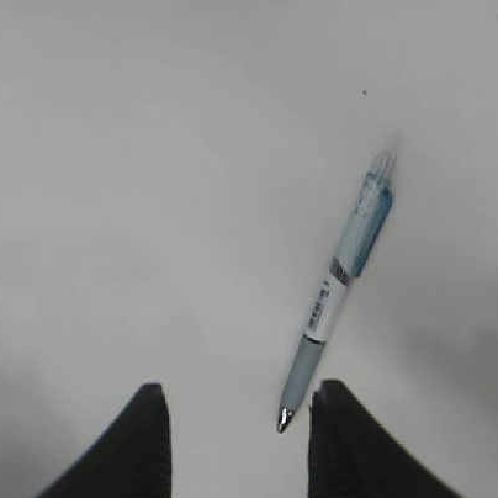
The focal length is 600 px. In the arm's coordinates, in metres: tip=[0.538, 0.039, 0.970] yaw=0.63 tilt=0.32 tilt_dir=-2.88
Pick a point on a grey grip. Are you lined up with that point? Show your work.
Grey grip: pixel (308, 351)
Where the gripper would land: (340, 213)
Gap right in the picture ≈ -0.010 m
Gap up in the picture ≈ -0.067 m
Picture right, in the arm's axes = (cos(yaw), sin(yaw)) = (cos(0.63), sin(0.63)) = (0.808, 0.589)
Picture up, in the arm's axes = (-sin(yaw), cos(yaw)) = (-0.589, 0.808)
Move = gap right × picture right + gap up × picture up = -0.010 × (0.808, 0.589) + (-0.067) × (-0.589, 0.808) = (0.031, -0.060) m
Target = tip + move = (0.538, 0.039) + (0.031, -0.060) = (0.569, -0.021) m
Distance to move = √(0.031² + (-0.060)²) = 0.068 m
Lined up (within 0.02 m)? 0.068 ≥ 0.02, so no
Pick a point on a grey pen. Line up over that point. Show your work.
Grey pen: pixel (375, 200)
Where the gripper would land: (340, 213)
Gap right in the picture ≈ 0.016 m
Gap up in the picture ≈ 0.008 m
Picture right, in the arm's axes = (cos(yaw), sin(yaw)) = (cos(0.63), sin(0.63)) = (0.808, 0.589)
Picture up, in the arm's axes = (-sin(yaw), cos(yaw)) = (-0.589, 0.808)
Move = gap right × picture right + gap up × picture up = 0.016 × (0.808, 0.589) + 0.008 × (-0.589, 0.808) = (0.008, 0.016) m
Target = tip + move = (0.538, 0.039) + (0.008, 0.016) = (0.546, 0.055) m
Distance to move = √(0.008² + 0.016²) = 0.018 m
Lined up already (within 0.02 m)? 0.018 < 0.02, so yes
